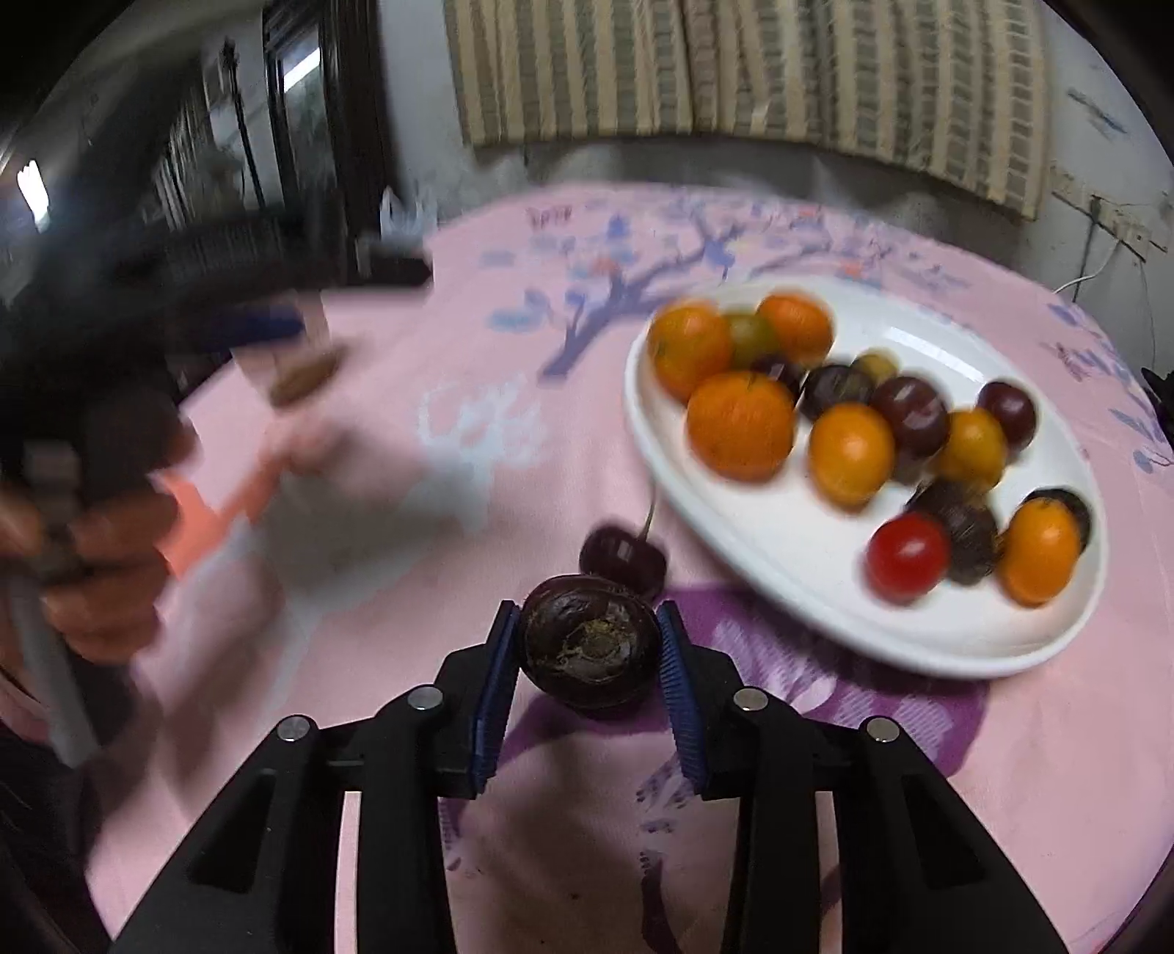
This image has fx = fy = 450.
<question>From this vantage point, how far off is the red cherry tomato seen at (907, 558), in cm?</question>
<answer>Depth: 11.8 centimeters.</answer>
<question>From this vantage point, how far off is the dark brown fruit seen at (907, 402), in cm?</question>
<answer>Depth: 14.3 centimeters.</answer>
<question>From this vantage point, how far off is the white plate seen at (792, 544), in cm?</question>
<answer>Depth: 15.4 centimeters.</answer>
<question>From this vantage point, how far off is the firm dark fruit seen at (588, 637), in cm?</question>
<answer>Depth: 10.2 centimeters.</answer>
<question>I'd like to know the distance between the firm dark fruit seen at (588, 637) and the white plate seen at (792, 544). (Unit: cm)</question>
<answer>The distance is about 9.2 centimeters.</answer>
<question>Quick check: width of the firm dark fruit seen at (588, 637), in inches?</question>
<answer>Best guess: 1.4 inches.</answer>
